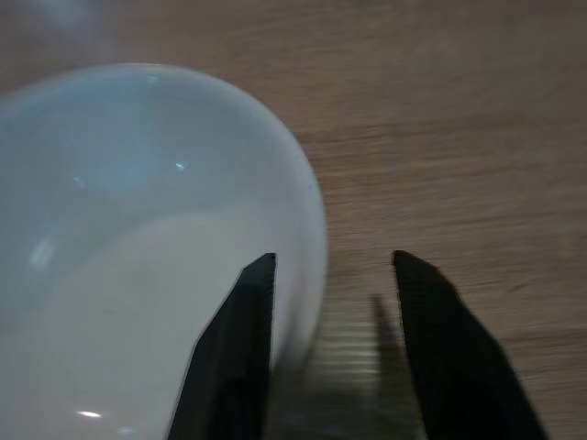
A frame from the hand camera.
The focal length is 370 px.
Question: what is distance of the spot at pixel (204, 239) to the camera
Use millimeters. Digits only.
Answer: 136

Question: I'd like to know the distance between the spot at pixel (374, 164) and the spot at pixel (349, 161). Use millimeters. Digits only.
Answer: 10

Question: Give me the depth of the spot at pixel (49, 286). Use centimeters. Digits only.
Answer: 14

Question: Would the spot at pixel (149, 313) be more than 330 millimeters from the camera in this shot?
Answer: no

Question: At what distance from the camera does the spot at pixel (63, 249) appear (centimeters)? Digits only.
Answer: 15

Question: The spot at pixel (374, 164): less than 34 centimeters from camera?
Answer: yes

